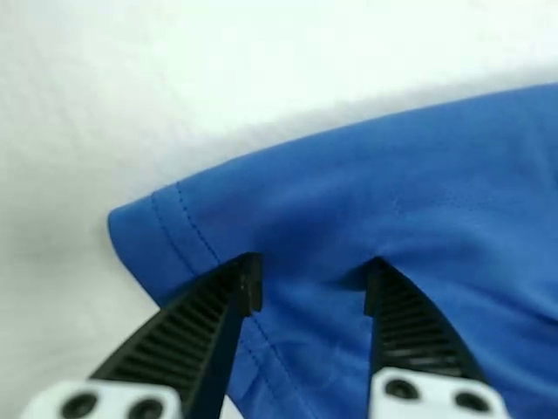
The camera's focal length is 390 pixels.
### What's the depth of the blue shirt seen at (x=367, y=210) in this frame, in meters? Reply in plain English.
The distance from the camera to the blue shirt seen at (x=367, y=210) is 0.125 meters.

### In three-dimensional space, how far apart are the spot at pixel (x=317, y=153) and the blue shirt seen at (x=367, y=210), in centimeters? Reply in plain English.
Between the spot at pixel (x=317, y=153) and the blue shirt seen at (x=367, y=210), the distance is 2.5 centimeters.

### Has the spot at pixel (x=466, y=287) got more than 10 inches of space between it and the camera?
No.

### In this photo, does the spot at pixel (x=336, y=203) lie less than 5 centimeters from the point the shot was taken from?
No.

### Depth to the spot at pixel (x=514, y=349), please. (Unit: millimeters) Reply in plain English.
The distance from the camera to the spot at pixel (x=514, y=349) is 145 millimeters.

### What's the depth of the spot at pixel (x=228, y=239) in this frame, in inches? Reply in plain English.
The spot at pixel (x=228, y=239) lies at roughly 4.9 inches from the camera.

